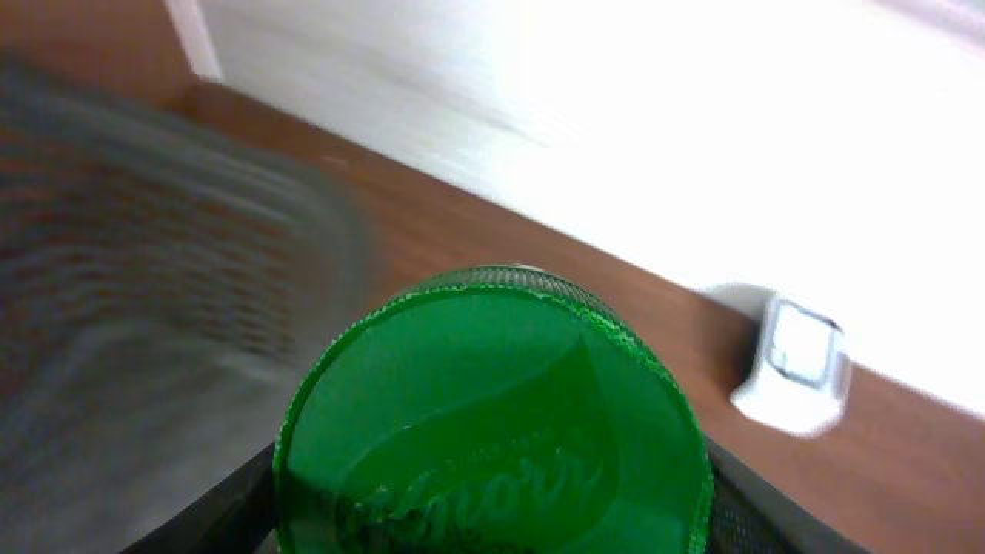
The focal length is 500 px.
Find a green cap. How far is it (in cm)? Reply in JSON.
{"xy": [490, 433], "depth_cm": 7.3}
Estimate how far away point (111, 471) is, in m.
0.394
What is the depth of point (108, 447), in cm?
40.3
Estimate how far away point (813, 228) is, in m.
0.524
